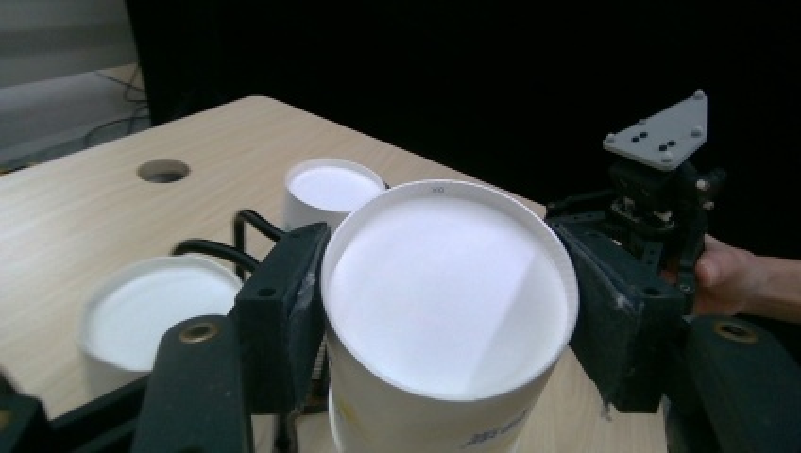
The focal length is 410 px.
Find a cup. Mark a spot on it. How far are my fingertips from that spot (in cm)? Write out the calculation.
Where the fingertips would meet: at (435, 253), depth ≈ 11.4 cm
Cup: at (450, 291), depth ≈ 8.4 cm
Ahead = object depth - fingertip depth = 8.4 - 11.4 = -3.0 cm
Right of the fingertips ≈ 0.1 cm
Down from the fingertips ≈ 0.6 cm
Straight-line distance = √(ahead² + right² + down²) = √((-3.0)² + 0.1² + 0.6²) = 3.1 cm
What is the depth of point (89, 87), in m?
1.603
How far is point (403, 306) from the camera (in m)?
0.082
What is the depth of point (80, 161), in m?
0.418
